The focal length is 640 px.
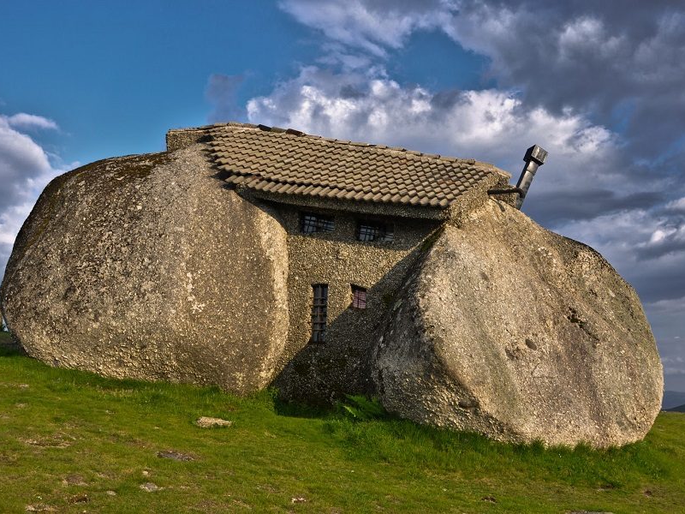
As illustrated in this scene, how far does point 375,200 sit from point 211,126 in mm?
8649

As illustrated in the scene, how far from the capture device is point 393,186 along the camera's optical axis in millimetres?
19772

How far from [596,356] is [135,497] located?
1352 cm

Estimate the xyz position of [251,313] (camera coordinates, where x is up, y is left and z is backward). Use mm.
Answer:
(-1633, 2657, -18662)

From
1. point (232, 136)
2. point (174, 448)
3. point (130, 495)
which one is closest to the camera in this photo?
point (130, 495)

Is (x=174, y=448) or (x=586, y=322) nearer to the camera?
(x=174, y=448)

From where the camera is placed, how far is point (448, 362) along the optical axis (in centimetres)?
1544

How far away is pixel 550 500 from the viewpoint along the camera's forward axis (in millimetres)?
13815

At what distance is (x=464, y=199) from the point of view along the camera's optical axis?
1945 centimetres

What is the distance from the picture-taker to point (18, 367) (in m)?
18.0

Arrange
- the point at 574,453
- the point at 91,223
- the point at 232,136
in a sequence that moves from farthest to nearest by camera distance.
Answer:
the point at 232,136
the point at 91,223
the point at 574,453

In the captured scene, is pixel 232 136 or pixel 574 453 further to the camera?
pixel 232 136

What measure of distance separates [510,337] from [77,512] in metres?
11.6

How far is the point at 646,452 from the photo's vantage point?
17768mm

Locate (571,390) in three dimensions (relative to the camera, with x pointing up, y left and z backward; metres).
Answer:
(-3.62, -6.23, -17.46)

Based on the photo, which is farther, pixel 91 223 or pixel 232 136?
pixel 232 136

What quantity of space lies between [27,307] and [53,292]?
3.18ft

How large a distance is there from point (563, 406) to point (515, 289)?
11.8 feet

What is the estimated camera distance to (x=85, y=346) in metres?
17.8

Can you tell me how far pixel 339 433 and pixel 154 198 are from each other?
29.5 feet

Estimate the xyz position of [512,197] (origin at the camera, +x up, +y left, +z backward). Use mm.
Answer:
(2084, -5948, -22446)

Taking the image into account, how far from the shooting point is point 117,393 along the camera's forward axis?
17.0 meters

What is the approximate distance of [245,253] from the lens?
19.1 m
